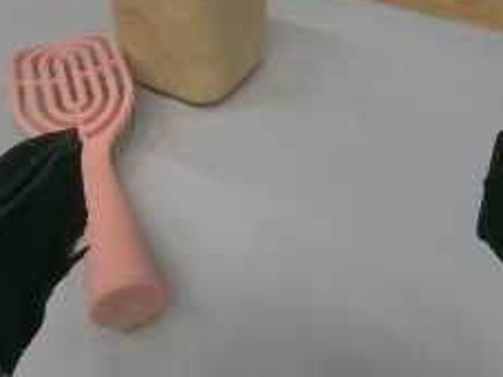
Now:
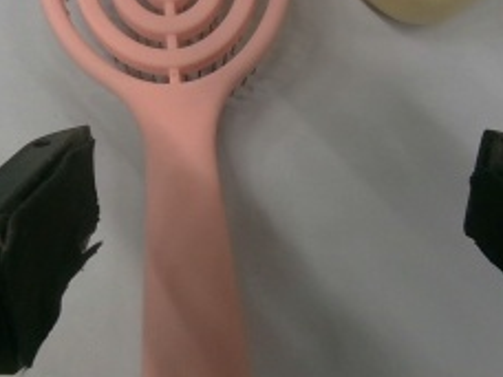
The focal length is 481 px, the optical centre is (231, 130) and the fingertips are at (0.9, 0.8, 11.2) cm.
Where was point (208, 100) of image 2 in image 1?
[102, 142]
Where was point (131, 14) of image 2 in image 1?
[58, 116]
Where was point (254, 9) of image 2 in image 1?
[118, 102]
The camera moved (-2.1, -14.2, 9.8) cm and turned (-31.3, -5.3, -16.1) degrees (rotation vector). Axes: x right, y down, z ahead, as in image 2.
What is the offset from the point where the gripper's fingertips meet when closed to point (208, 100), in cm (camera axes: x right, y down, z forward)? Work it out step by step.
Match in image 1: (102, 142)
Lens distortion: small
Corrected for the turn = (102, 142) rotated by (31.3, 5.3, 16.1) degrees = (175, -178)
Parallax in y = -178 - 100 = -278 px
Pixels from centre = -178 - 130 = -308 px
Depth = (focal length * move down - pixels from centre * move ahead) / parallax = (481 * (-14.2) - (-308) * 9.8) / (-278) = (-6830.2 - (-3018.4)) / (-278) = -3811.8 / (-278) = 13.7 cm
Right of the camera = (x - centre x) * depth / focal length = (208 - 231) * 13.7 / 481 = -0.7 cm
Down from the camera = (y - centre y) * depth / focal length = (100 - 130) * 13.7 / 481 = -0.9 cm
Offset = (right, down, depth) - fingertips = (-0.7, -0.9, 13.7) - (0.9, 0.8, 11.2) = (-1.6, -1.7, 2.5) cm
Between the fingers? no
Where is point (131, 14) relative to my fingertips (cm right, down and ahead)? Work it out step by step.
Match in image 1: (58, 116)
Lens distortion: small
Corrected for the turn = (58, 116) rotated by (31.3, 5.3, 16.1) degrees = (130, -229)
Parallax in y = -229 - 14 = -243 px
Pixels from centre = -229 - 130 = -359 px
Depth = (focal length * move down - pixels from centre * move ahead) / parallax = (481 * (-14.2) - (-359) * 9.8) / (-243) = (-6830.2 - (-3518.2)) / (-243) = -3312 / (-243) = 13.6 cm
Right of the camera = (x - centre x) * depth / focal length = (131 - 231) * 13.6 / 481 = -2.8 cm
Down from the camera = (y - centre y) * depth / focal length = (14 - 130) * 13.6 / 481 = -3.3 cm
Offset = (right, down, depth) - fingertips = (-2.8, -3.3, 13.6) - (0.9, 0.8, 11.2) = (-3.7, -4.1, 2.4) cm
Between the fingers? no
